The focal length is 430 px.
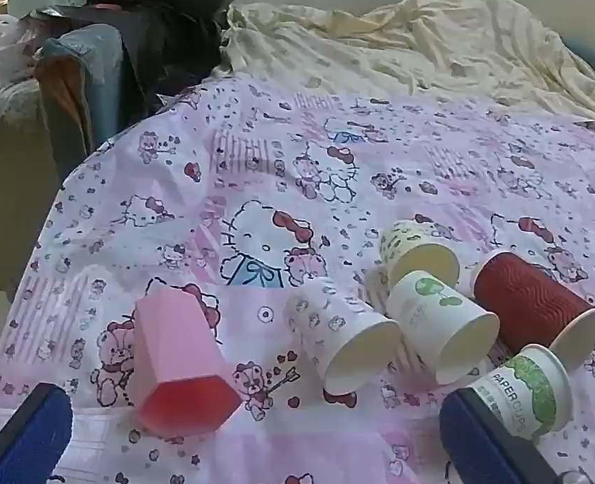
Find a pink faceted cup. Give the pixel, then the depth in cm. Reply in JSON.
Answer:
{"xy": [179, 368], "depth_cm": 24.1}

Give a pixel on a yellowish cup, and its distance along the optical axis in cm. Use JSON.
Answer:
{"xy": [414, 249], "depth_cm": 37.2}

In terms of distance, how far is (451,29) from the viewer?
4.424ft

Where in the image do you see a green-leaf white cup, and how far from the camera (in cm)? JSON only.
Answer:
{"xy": [441, 323], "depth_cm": 30.9}

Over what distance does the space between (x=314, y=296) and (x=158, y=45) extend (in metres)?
0.842

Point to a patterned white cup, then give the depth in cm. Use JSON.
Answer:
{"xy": [343, 334], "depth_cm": 28.4}

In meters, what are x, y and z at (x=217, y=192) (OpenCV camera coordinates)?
(-0.097, -0.061, 0.527)

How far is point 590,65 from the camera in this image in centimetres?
116.7

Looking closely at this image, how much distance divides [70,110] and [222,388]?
41.5 centimetres

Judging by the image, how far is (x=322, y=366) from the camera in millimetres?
284

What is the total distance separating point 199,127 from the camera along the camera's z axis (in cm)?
60.6

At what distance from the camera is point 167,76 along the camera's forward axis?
101.7 centimetres

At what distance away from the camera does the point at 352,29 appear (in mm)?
1398

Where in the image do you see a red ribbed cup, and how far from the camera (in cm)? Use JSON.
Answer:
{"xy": [533, 306], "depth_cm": 33.2}

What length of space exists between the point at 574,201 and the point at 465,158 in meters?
0.196

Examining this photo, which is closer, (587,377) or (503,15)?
(587,377)

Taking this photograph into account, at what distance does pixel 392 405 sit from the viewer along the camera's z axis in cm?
30.9

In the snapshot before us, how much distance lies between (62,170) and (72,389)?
369mm

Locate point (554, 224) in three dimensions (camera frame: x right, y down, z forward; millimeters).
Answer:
(362, -29, 534)

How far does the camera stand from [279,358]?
34.1cm

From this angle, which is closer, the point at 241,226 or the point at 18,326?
the point at 18,326

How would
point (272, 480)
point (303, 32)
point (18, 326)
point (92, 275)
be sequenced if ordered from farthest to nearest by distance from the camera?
1. point (303, 32)
2. point (92, 275)
3. point (18, 326)
4. point (272, 480)
